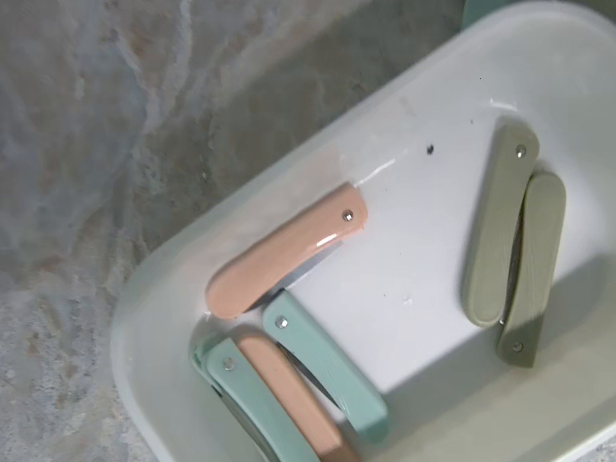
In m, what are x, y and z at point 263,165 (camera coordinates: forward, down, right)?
(0.230, -0.032, -0.022)

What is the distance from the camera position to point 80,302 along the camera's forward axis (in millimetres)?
245

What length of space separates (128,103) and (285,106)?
0.274 feet

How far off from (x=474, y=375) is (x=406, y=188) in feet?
0.349

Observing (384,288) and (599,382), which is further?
(384,288)

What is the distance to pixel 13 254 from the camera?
9.85 inches

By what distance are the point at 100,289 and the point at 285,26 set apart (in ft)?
0.553

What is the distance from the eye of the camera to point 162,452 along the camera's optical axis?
17.1cm

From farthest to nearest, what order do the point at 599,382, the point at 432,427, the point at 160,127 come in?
the point at 160,127, the point at 432,427, the point at 599,382

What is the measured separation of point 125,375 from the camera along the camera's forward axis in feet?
0.569

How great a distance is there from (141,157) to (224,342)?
0.344 ft

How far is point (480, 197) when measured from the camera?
21.0 cm

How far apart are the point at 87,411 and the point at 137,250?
0.311 ft

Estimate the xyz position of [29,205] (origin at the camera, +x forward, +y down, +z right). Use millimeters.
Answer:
(249, -10, -149)

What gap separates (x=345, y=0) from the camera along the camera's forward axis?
0.224m

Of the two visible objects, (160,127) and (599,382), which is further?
(160,127)

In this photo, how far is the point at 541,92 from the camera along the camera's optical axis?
0.641 feet

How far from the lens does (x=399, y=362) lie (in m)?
0.216

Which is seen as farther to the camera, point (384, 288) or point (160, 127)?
point (160, 127)

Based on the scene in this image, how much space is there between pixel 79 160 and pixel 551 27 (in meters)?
0.240

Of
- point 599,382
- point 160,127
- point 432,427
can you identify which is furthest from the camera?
point 160,127

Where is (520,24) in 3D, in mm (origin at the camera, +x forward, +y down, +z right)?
(161, -78, 87)

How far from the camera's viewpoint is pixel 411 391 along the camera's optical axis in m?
0.214
